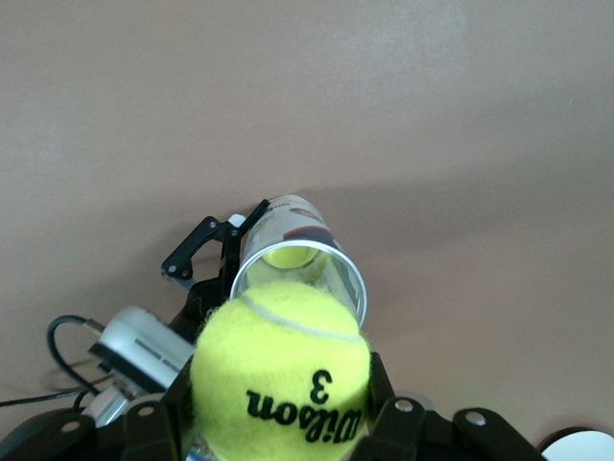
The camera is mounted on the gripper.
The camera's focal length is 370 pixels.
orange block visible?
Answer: No
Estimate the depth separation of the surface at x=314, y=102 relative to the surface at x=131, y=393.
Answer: 0.153 metres
